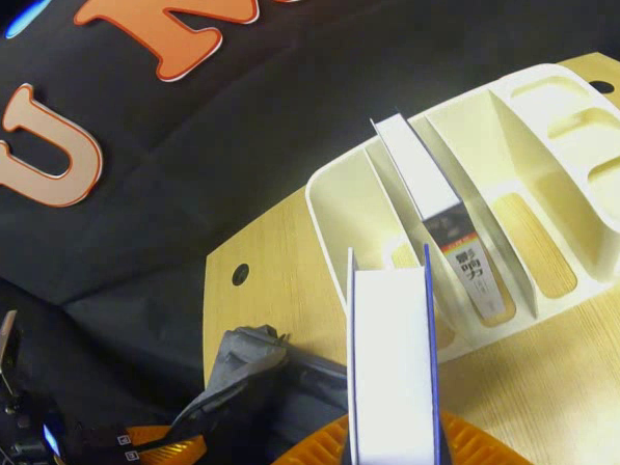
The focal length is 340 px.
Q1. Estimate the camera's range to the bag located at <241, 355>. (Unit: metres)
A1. Approximately 0.508m.

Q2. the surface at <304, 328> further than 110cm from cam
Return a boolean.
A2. False

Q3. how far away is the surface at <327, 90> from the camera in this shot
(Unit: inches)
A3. Approximately 20.7in.

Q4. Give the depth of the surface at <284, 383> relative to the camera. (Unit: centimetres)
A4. Approximately 41.2cm.

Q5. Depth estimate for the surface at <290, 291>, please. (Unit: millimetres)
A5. Approximately 579mm.

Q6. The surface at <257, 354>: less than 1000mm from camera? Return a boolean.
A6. True

